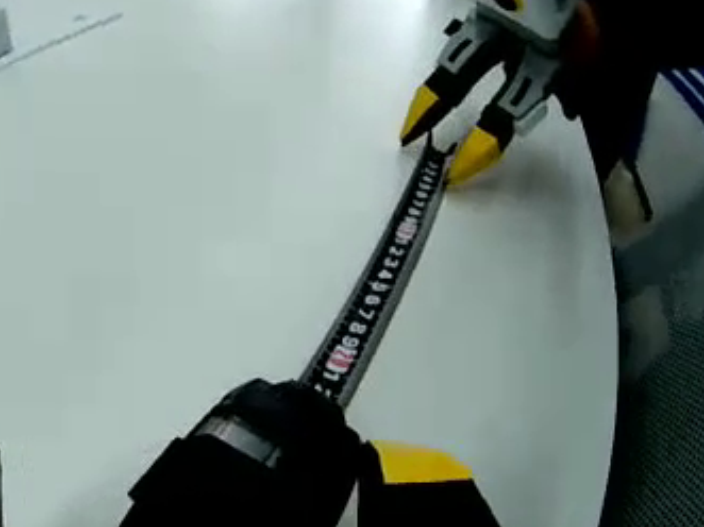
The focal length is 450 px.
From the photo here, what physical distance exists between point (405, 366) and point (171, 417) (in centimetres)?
11.5

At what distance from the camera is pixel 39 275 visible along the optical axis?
0.626 feet

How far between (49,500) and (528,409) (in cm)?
23.2

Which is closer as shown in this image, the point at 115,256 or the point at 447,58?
the point at 115,256

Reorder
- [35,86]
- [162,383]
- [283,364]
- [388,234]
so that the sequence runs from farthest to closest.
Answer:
[35,86], [388,234], [283,364], [162,383]

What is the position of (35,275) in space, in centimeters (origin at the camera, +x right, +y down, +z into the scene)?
(-15.9, 0.8, 19.0)

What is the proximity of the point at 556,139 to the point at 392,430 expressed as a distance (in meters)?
0.405

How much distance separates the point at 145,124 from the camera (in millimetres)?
296

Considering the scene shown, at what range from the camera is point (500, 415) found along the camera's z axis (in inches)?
8.71

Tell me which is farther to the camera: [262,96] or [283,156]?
[262,96]

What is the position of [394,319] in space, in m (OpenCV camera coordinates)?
(0.024, 0.030, 0.241)

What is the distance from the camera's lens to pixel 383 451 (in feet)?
0.337

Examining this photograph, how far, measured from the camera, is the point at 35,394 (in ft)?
0.505

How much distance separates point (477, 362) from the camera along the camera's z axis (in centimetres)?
23.8

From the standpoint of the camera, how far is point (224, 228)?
0.249 m

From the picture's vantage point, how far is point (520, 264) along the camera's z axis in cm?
30.3

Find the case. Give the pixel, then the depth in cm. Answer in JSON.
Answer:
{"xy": [237, 508], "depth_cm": 7.9}

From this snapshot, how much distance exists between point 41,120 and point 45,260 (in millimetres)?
150
